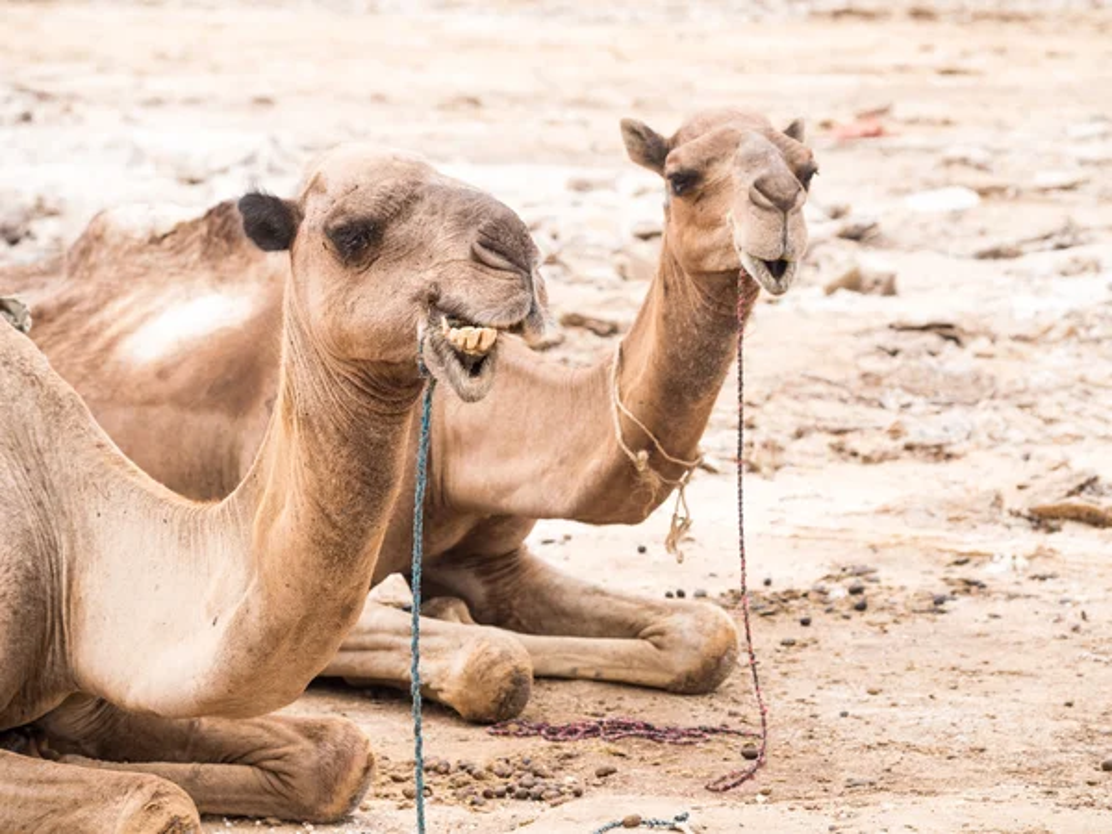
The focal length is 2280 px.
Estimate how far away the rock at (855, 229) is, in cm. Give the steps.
Edge pixels: (835, 232), (880, 232)
True span: about 28.2 cm
Span in pixels = 880 - 835 = 45 px
Depth = focal length * true span / span in pixels = 2280 * 28.2 / 45 = 1428.8 cm
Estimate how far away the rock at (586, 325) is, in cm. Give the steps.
Edge pixels: (560, 318), (620, 331)
True span: about 32.0 cm
Span in pixels = sqrt((620 - 560)^2 + (331 - 318)^2) = 61 px
Depth = focal length * true span / span in pixels = 2280 * 32.0 / 61 = 1196.1 cm
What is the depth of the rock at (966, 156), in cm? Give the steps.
Edge pixels: (943, 154), (992, 160)
True span: about 36.2 cm
Span in pixels = sqrt((992 - 943)^2 + (160 - 154)^2) = 49 px
Depth = focal length * true span / span in pixels = 2280 * 36.2 / 49 = 1684.4 cm
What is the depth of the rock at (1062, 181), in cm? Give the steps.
Edge pixels: (1031, 182), (1087, 179)
True span: about 39.3 cm
Span in pixels = sqrt((1087 - 1031)^2 + (182 - 179)^2) = 56 px
Depth = focal length * true span / span in pixels = 2280 * 39.3 / 56 = 1600.1 cm
